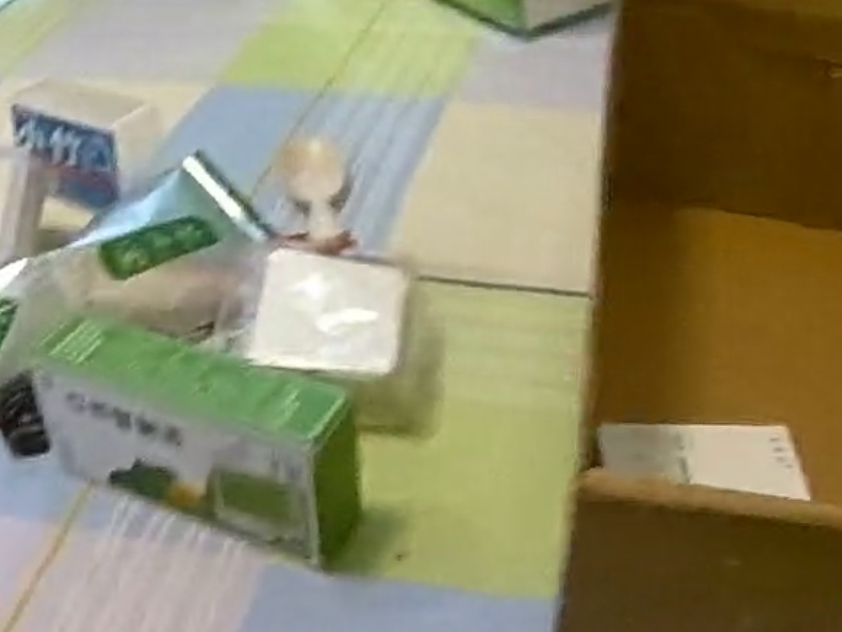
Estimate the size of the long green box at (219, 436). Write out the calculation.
Actual span ~ 12.0 cm
Opposite edges: (34, 370), (359, 486)
Span in the image = sqrt((359 - 34)**2 + (486 - 370)**2) = 345 px
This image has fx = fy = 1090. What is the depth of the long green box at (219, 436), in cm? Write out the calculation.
Distance = focal length * actual span / span in the image = 1090 * 12.0 / 345 = 37.9 cm
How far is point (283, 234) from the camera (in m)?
0.49
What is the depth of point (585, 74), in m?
0.64
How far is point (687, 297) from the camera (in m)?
0.46
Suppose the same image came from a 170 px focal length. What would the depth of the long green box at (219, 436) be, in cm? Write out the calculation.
Distance = focal length * actual span / span in the image = 170 * 12.0 / 345 = 5.9 cm
